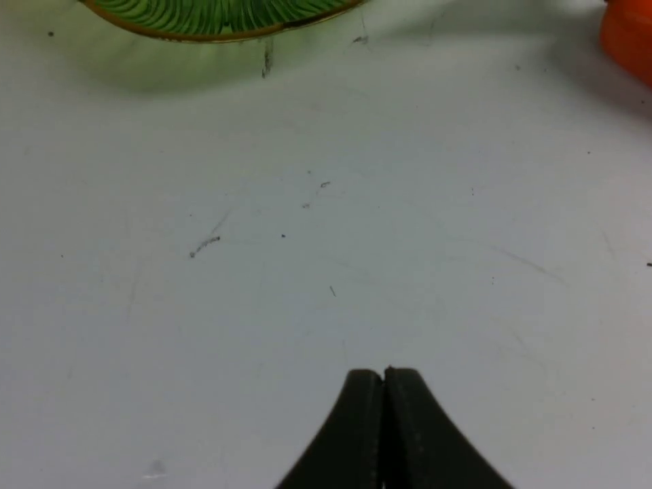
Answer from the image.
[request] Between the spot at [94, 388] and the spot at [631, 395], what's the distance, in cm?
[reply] 25.2
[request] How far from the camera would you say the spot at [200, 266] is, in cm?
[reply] 31.0
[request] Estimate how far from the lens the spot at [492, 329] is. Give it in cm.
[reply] 27.5
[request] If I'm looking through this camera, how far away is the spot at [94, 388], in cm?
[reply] 31.2
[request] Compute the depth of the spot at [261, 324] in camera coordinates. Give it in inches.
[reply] 11.7
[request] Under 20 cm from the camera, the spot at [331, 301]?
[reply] no
